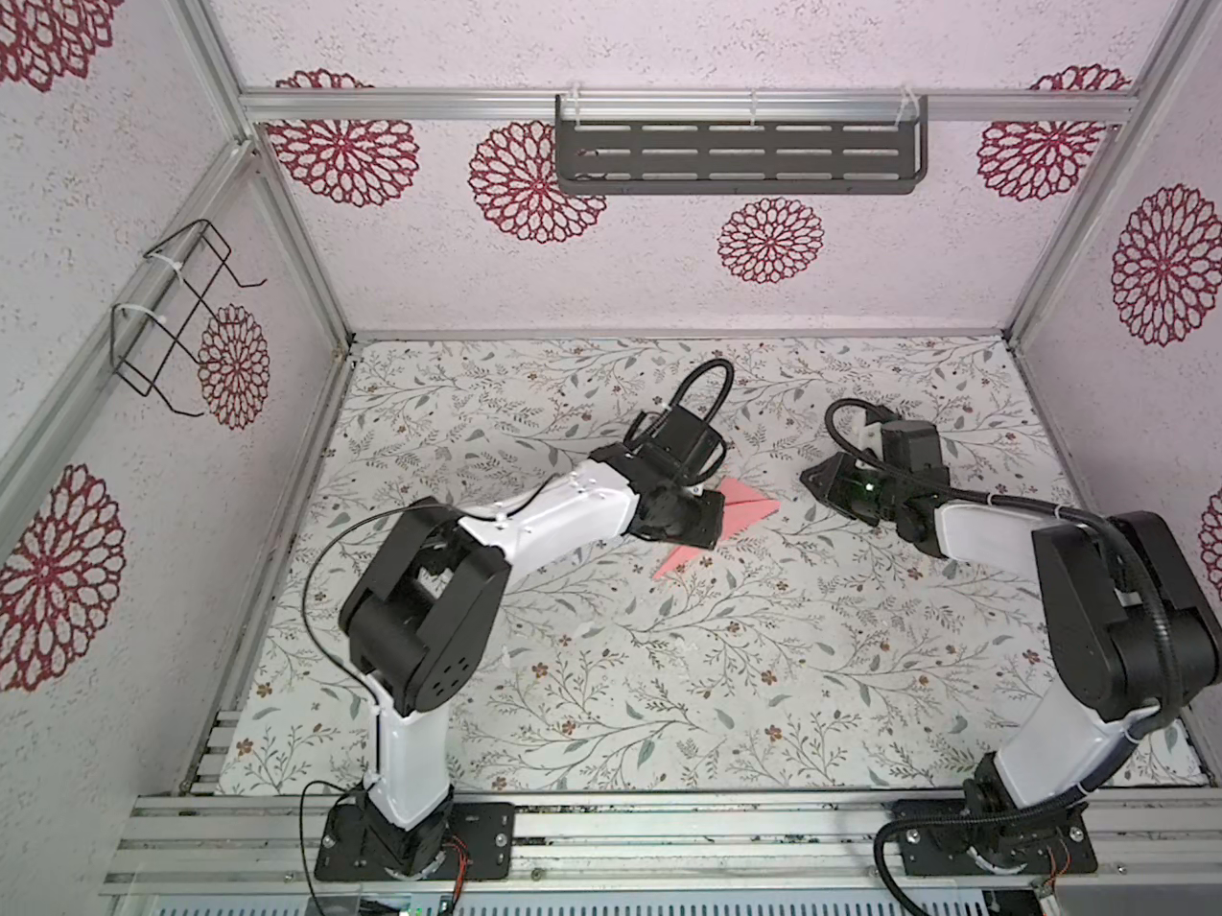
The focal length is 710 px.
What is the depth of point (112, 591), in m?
0.754
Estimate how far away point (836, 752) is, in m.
0.818
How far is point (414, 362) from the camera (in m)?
1.204
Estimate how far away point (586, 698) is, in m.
0.855
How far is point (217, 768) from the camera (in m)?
0.811
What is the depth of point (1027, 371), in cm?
126.4
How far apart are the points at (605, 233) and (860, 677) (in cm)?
73.7
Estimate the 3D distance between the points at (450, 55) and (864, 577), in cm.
86.9
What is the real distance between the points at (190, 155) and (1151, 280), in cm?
125.4
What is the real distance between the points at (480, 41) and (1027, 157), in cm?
78.0
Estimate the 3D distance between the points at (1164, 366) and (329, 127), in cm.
117.5
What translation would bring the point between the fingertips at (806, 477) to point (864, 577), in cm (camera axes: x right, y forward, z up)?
7.1, -3.3, -13.1
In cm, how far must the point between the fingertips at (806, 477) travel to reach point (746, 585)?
17.0
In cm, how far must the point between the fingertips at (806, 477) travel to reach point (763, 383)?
23.7
